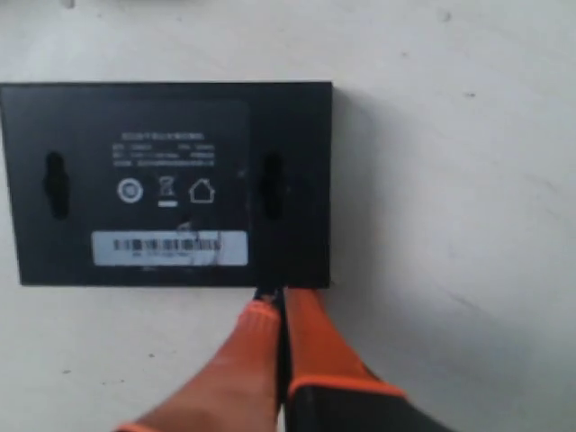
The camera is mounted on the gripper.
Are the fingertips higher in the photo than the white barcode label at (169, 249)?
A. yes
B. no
B. no
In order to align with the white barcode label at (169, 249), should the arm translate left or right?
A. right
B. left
B. left
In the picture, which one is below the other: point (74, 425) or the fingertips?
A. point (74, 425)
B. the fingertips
A. point (74, 425)
